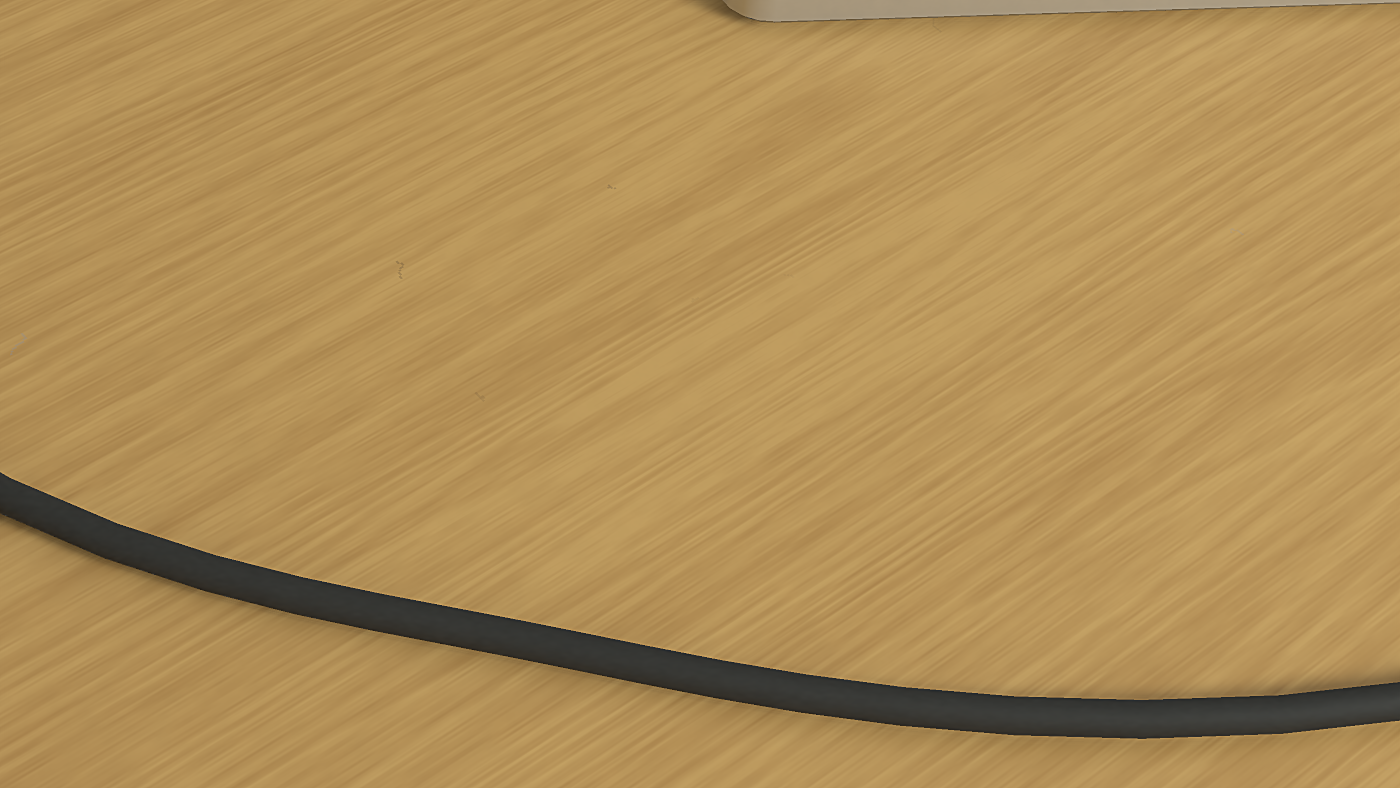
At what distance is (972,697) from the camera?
1.020 feet

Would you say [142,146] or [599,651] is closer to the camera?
[599,651]

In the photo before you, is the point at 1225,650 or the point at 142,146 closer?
the point at 1225,650

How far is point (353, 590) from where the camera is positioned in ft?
1.044

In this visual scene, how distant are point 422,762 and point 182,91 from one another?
0.128 metres

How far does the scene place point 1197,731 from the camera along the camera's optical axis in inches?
12.25

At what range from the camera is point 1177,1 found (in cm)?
40.2

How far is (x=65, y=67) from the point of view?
0.387 metres

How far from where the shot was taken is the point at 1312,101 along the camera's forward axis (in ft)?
1.288

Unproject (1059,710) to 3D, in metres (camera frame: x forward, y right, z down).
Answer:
(0.310, 0.044, 0.039)

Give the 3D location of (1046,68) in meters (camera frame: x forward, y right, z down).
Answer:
(0.395, 0.055, -0.051)

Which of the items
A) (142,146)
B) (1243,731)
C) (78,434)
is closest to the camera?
(1243,731)

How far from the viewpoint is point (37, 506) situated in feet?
1.066

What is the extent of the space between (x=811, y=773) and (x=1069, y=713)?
0.033 meters

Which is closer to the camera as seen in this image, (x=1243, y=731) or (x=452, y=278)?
(x=1243, y=731)

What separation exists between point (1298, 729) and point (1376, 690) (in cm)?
1.1

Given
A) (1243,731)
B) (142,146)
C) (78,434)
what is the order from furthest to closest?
(142,146) → (78,434) → (1243,731)

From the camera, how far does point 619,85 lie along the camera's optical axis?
1.276ft

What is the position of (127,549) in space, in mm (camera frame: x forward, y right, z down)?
(321, -73, 20)

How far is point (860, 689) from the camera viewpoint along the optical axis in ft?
1.020

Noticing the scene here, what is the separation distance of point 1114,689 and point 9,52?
0.196m

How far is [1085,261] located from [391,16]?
11.7 cm

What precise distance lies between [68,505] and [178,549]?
0.017 metres
